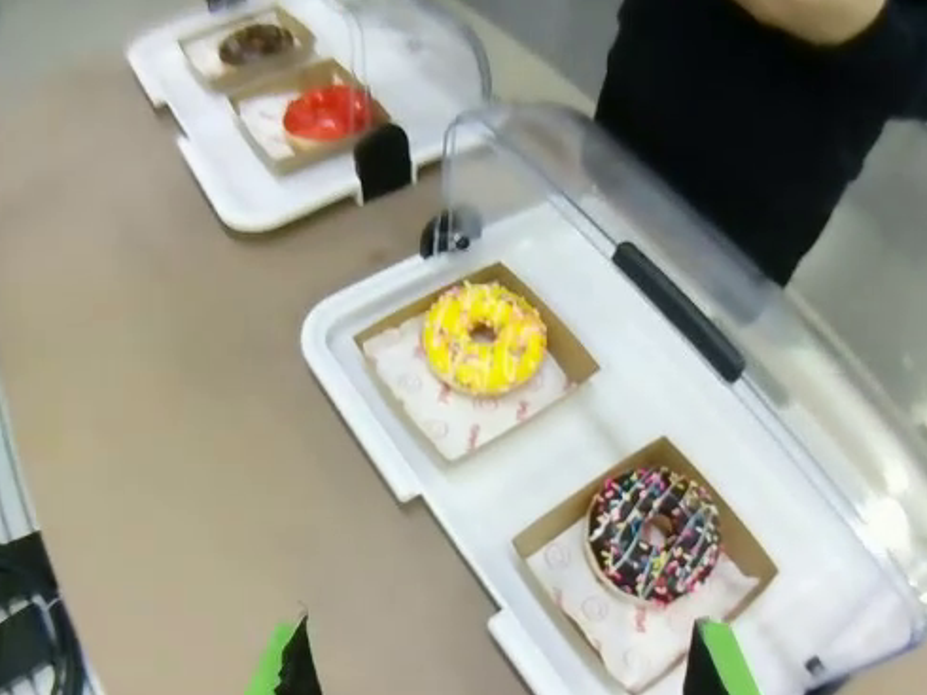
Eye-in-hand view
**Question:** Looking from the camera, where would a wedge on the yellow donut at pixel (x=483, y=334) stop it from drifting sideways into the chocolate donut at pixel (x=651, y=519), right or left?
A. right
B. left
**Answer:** A.

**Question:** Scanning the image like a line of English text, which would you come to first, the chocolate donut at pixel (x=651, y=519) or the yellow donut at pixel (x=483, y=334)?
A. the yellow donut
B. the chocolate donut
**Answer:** A.

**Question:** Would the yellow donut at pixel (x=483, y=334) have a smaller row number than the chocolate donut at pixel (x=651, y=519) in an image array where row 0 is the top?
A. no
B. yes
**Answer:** B.

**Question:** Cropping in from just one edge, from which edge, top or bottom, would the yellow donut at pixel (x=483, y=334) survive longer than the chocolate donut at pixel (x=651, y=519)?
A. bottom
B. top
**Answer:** A.

